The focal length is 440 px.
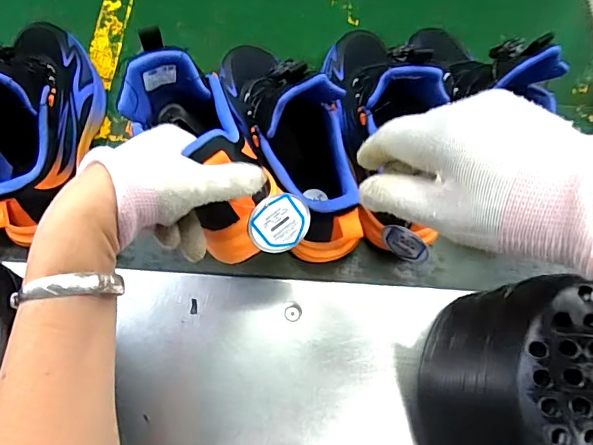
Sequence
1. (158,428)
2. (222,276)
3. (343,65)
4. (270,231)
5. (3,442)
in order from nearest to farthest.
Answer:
1. (3,442)
2. (270,231)
3. (158,428)
4. (222,276)
5. (343,65)

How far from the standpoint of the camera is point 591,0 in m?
0.631

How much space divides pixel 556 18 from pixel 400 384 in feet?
1.733

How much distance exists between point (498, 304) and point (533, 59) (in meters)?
0.204

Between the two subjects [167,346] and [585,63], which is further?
[585,63]

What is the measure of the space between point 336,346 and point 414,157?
0.775 ft

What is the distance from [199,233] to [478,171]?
0.191 metres

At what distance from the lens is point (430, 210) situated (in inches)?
8.67

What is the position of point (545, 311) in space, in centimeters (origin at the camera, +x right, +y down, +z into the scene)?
(15.8, 5.6, 28.7)

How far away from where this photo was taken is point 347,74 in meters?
0.491

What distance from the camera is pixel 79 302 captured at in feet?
0.773

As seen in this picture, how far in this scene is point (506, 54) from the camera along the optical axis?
0.394 meters

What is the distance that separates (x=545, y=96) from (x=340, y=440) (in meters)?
0.364

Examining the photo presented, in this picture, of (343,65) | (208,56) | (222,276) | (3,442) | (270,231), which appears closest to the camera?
(3,442)

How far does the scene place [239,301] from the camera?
42.3 centimetres

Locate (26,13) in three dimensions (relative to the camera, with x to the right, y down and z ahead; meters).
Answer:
(-0.360, -0.279, 0.579)

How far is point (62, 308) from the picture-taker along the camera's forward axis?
0.751ft

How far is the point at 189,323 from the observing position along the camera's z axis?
41.2 cm

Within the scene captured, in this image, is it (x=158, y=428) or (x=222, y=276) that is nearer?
(x=158, y=428)

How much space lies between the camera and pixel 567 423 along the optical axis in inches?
10.20

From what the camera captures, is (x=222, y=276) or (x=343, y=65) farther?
(x=343, y=65)

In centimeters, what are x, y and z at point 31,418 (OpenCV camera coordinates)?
(-13.1, 9.7, 21.5)

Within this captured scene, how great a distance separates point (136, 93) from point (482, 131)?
0.259 metres
